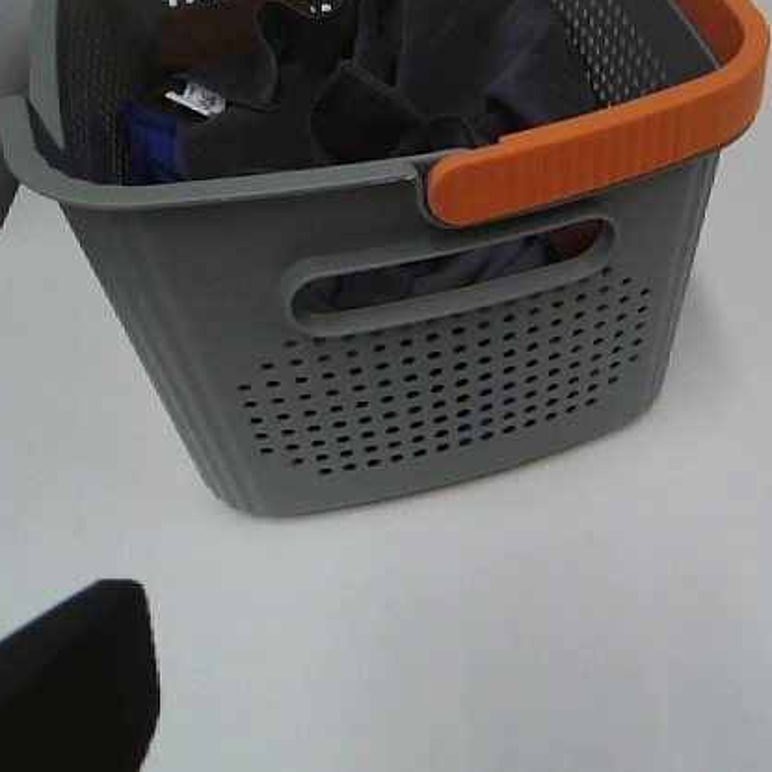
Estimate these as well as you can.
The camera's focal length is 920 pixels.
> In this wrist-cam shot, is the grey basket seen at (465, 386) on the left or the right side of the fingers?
left
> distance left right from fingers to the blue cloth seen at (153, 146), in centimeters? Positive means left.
+18.5
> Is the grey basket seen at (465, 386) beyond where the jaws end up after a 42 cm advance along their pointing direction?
No.
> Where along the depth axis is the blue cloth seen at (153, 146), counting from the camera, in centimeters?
48.7
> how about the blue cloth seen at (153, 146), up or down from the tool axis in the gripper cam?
up
